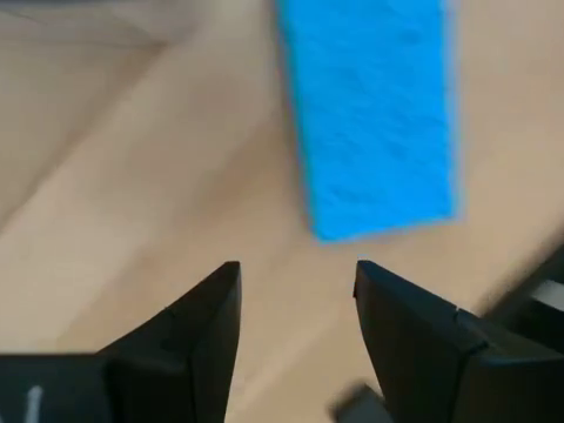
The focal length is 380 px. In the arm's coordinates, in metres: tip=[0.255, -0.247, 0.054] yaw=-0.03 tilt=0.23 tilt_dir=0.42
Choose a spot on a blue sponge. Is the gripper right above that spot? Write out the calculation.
Blue sponge: pixel (366, 48)
Going straight down, the gripper lands at: (258, 222)
Offset right in the picture ~ 0.038 m
Offset up in the picture ~ 0.071 m
Picture right, in the arm's axes = (cos(yaw), sin(yaw)) = (cos(-0.03), sin(-0.03)) = (1.000, -0.030)
Picture up, in the arm's axes = (-sin(yaw), cos(yaw)) = (0.030, 1.000)
Move = offset right * picture right + offset up * picture up = 0.038 * (1.000, -0.030) + 0.071 * (0.030, 1.000) = (0.040, 0.070) m
Goal = tip + move = (0.255, -0.247) + (0.040, 0.070) = (0.295, -0.177) m
Length of the move = sqrt(0.040**2 + 0.070**2) = 0.081 m
Lined up (within 0.02 m)? 0.081 >= 0.02, so no
